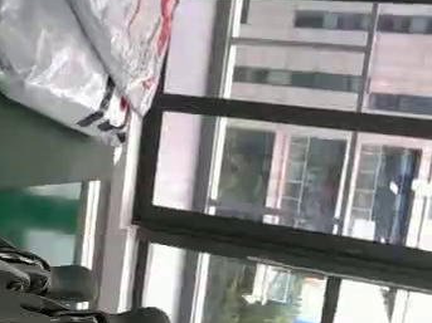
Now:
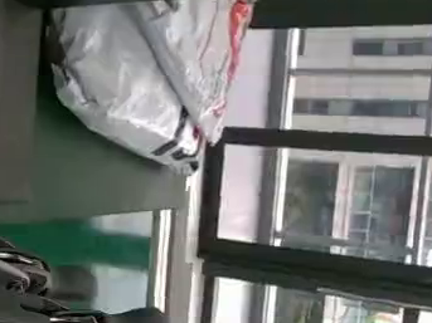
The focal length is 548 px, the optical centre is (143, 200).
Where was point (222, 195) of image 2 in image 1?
[158, 163]
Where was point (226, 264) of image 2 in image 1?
[160, 231]
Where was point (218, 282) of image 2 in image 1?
[153, 248]
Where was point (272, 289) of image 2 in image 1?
[206, 256]
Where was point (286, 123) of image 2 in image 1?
[225, 92]
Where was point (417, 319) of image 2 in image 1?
[340, 286]
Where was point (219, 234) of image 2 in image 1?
[155, 201]
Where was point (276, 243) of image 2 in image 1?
[211, 211]
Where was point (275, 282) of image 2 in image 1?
[208, 249]
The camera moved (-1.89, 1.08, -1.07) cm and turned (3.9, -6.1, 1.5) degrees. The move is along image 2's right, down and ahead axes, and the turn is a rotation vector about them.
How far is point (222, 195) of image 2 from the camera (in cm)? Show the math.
Same point in image 1: (158, 163)
Lens distortion: small
With the camera's turn undone = (158, 163) rotated by (-3.9, 6.1, -1.5) degrees = (216, 199)
Parallax in x = 216 - 222 = -6 px, too small to triangulate
Estimated depth ≈ 280.7 cm
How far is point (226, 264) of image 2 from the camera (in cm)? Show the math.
Same point in image 1: (160, 231)
Lens distortion: small
With the camera's turn undone = (160, 231) rotated by (-3.9, 6.1, -1.5) degrees = (220, 268)
Parallax in x = 220 - 226 = -6 px, too small to triangulate
Estimated depth ≈ 272.3 cm
